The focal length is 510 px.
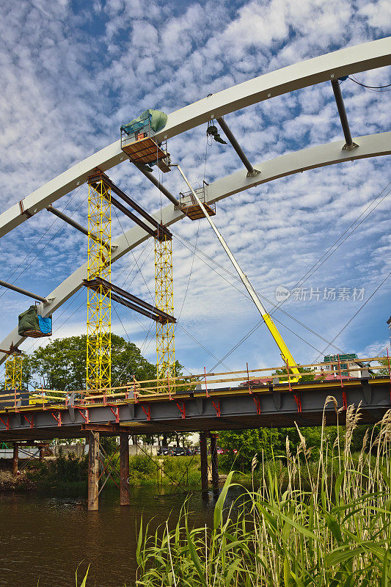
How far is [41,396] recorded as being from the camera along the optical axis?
30.7m

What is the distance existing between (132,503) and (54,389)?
39.3 metres

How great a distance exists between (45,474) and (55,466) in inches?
59.6

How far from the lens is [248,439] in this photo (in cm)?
4366

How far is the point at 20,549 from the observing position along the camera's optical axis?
1767 centimetres

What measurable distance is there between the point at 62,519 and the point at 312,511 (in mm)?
23387

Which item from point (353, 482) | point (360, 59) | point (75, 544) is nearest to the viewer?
point (353, 482)

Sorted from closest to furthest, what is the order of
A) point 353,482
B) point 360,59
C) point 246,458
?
point 353,482 < point 360,59 < point 246,458

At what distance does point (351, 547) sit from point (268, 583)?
105 cm

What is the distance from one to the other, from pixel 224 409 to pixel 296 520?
20941 mm

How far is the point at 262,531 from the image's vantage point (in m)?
5.74

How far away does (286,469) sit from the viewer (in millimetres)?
5891

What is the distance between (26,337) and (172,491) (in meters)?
28.1

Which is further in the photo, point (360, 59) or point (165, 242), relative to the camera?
point (165, 242)

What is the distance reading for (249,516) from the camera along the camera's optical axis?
25.5m

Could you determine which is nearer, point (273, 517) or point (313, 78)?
point (273, 517)

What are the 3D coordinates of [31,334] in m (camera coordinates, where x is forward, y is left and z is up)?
(53.53, 17.29, -4.38)

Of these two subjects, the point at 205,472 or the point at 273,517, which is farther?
the point at 205,472

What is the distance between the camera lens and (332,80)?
30.7 metres

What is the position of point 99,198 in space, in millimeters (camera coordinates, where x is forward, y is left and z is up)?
(42500, 8063, 7971)

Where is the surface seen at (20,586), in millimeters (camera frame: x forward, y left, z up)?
(12844, 4445, -7431)

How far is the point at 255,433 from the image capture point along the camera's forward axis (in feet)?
146

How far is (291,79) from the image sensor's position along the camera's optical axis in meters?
30.8
